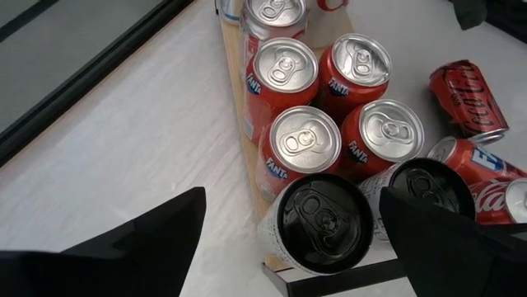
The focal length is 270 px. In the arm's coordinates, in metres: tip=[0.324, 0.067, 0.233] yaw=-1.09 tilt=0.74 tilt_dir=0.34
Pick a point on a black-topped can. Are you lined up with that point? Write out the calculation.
Black-topped can: pixel (320, 224)
Spot straight below the gripper: (275, 212)
Offset right in the image ≈ 0.025 m
Offset up in the image ≈ -0.006 m
Image right, in the arm's axes = (cos(yaw), sin(yaw)) = (cos(-1.09), sin(-1.09)) = (0.462, -0.887)
Image up, in the arm's axes = (-sin(yaw), cos(yaw)) = (0.887, 0.462)
Move = offset right × image right + offset up × image up = 0.025 × (0.462, -0.887) + (-0.006) × (0.887, 0.462) = (0.006, -0.025) m
Target = tip + move = (0.324, 0.067) + (0.006, -0.025) = (0.330, 0.042) m
Length of the move = √(0.006² + (-0.025)²) = 0.026 m
Lined up (within 0.02 m)? 0.026 ≥ 0.02, so no
